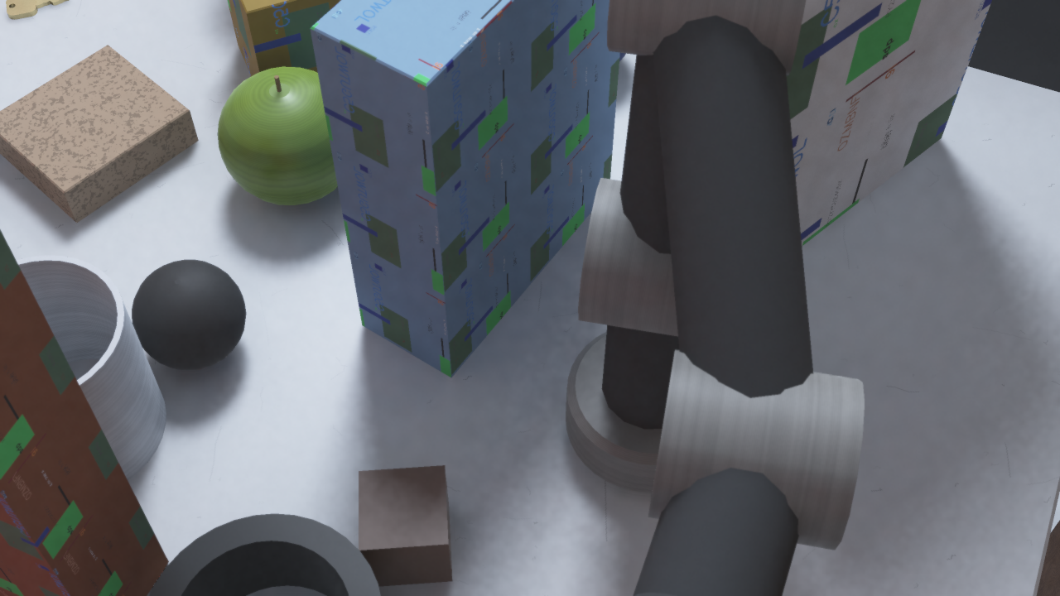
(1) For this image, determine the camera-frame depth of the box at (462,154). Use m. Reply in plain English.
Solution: Looks like 0.580 m.
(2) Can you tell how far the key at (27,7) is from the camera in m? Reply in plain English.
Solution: About 0.855 m.
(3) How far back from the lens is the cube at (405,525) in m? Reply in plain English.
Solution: 0.603 m, roughly.
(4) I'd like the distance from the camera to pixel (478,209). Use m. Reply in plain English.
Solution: The camera is 0.622 m from pixel (478,209).
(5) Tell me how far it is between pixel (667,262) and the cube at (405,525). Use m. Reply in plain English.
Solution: They're about 0.173 m apart.
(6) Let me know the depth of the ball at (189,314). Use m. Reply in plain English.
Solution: Roughly 0.657 m from the viewpoint.
